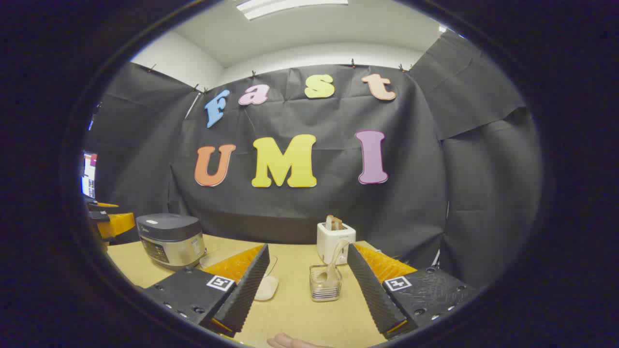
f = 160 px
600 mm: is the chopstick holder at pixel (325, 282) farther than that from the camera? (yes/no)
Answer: No
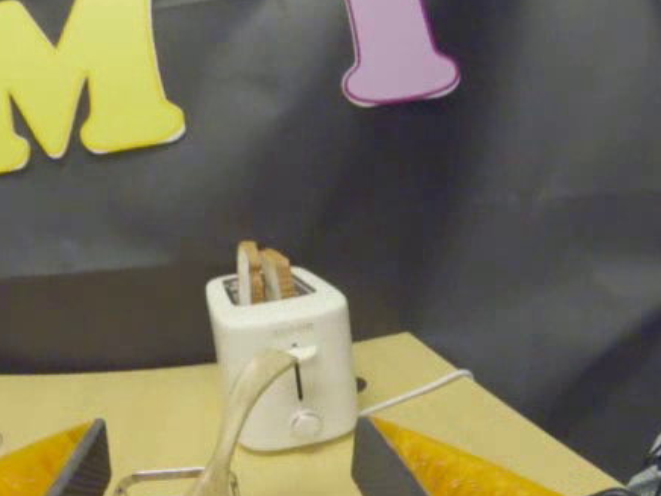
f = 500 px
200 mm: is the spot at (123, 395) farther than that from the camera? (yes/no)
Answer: Yes
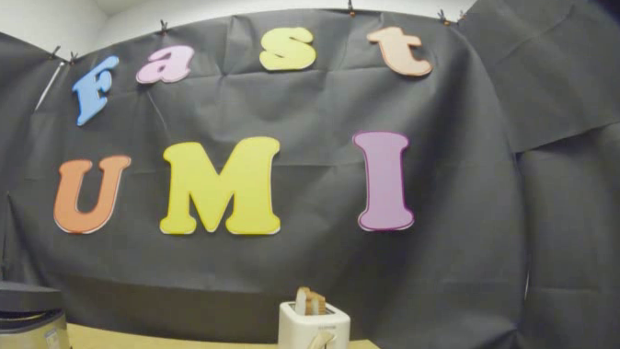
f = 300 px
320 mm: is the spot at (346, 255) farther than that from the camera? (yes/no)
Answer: Yes
